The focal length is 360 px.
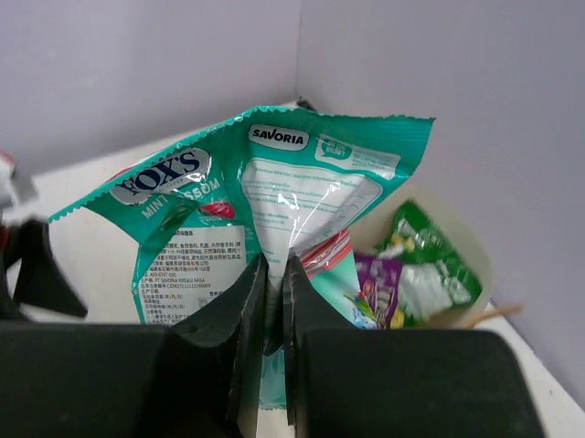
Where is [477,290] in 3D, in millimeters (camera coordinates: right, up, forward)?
(182, -65, 350)

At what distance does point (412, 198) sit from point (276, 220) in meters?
0.306

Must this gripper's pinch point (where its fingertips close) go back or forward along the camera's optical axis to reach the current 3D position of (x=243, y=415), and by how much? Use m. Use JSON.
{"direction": "back", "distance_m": 0.060}

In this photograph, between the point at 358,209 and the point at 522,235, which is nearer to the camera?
the point at 358,209

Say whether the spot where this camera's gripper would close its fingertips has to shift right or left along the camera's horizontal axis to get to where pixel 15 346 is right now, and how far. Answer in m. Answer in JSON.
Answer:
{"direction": "left", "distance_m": 0.019}

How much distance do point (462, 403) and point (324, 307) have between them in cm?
6.1

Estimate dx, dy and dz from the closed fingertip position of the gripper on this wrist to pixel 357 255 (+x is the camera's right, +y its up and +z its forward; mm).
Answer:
(75, -16, 230)

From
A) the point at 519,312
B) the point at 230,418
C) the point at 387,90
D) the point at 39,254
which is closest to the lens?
the point at 230,418

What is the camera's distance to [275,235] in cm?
13.5

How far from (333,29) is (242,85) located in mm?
243

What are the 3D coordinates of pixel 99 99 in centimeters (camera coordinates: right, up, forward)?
(-38.4, 24.8, 70.3)

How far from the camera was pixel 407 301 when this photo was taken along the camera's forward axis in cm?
37.1

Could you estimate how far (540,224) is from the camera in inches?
19.12

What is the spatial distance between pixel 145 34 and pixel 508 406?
30.83 inches

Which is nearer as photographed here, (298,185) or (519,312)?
(298,185)

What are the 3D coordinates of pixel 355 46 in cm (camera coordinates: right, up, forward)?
(12.0, 34.4, 68.4)

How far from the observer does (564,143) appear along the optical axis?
0.423 metres

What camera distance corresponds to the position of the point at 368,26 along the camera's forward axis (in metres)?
0.635

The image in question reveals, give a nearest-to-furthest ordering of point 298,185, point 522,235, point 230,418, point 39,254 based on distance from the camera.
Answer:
point 230,418
point 298,185
point 39,254
point 522,235

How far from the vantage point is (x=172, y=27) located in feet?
2.199

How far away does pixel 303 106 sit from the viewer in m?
0.890

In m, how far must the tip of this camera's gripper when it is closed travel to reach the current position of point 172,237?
0.048

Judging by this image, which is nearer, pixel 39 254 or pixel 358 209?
pixel 358 209

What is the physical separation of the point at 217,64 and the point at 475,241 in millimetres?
650

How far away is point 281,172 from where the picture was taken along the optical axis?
136 mm

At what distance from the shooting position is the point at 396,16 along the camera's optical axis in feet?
1.890

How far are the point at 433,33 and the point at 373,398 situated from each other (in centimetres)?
61.6
